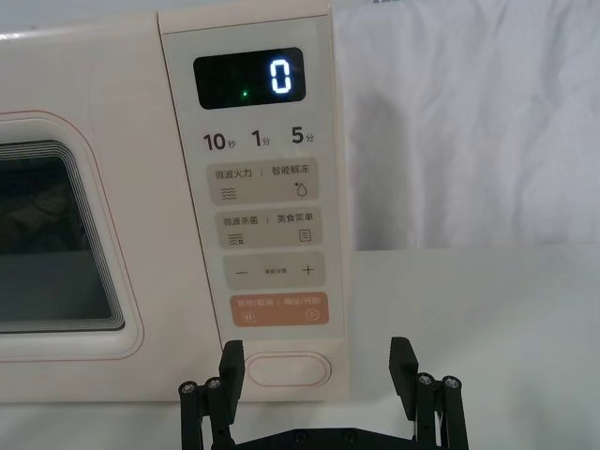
### Tell me which of the point at (x=366, y=398) and the control panel at pixel (x=267, y=187) is more distant from the lens. Format: JSON
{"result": "point at (x=366, y=398)"}

### Measure the straight-line distance from the point at (x=168, y=115) to the control panel at pixel (x=267, y=187). Report lengths in cm. A rough figure will do. Format: JSON
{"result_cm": 6}

### Estimate how far from the lens the point at (x=168, y=115) is. Report lengths in cm. A rough figure will do. Format: JSON
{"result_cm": 19}

### Checking: how far is the point at (x=315, y=412) from my camera right now in cm? A rough figure will do. Format: JSON
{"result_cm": 26}

